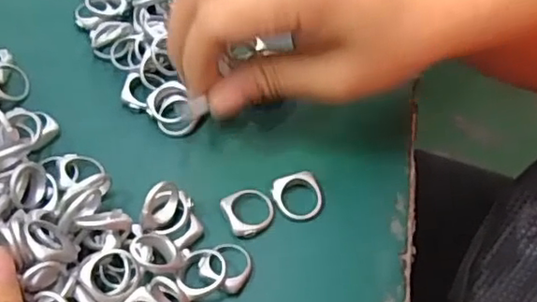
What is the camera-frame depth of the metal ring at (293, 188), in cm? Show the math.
Edges: (271, 196), (323, 196)
Real span across the view: about 2.4 cm
Span in pixels = 323 - 271 = 52 px
Focal length: about 600 px
Depth = focal length * real span / span in pixels = 600 * 2.4 / 52 = 27.7 cm
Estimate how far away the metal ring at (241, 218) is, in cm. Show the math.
Edges: (228, 224), (273, 202)
Real span across the view: about 2.2 cm
Span in pixels = sqrt((273 - 228)^2 + (224 - 202)^2) = 50 px
Depth = focal length * real span / span in pixels = 600 * 2.2 / 50 = 26.4 cm
